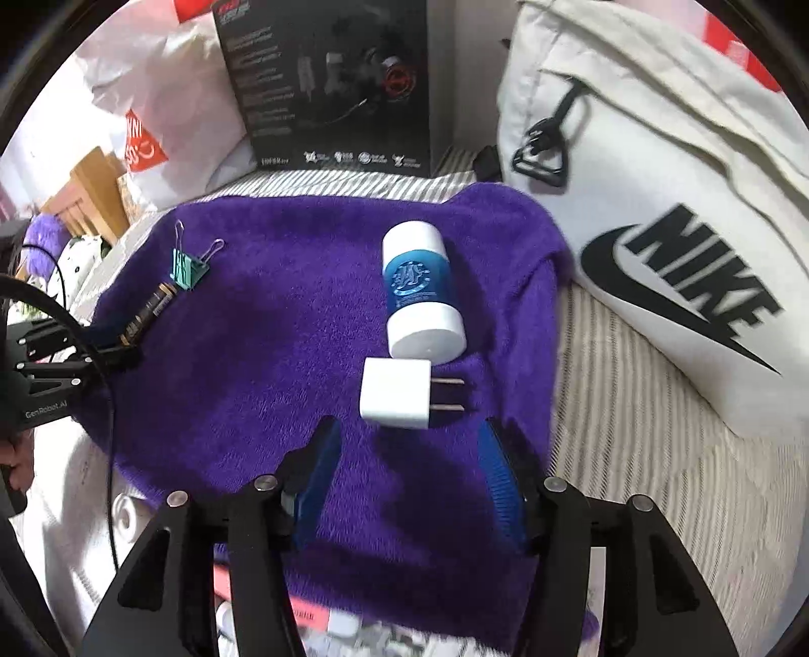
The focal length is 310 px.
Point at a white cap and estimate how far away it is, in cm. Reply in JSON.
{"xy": [411, 236], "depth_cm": 16.1}
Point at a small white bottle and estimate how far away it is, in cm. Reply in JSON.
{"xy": [425, 322], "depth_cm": 13.2}
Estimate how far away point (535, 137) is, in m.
0.13
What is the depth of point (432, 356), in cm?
14.6
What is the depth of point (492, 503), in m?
0.12
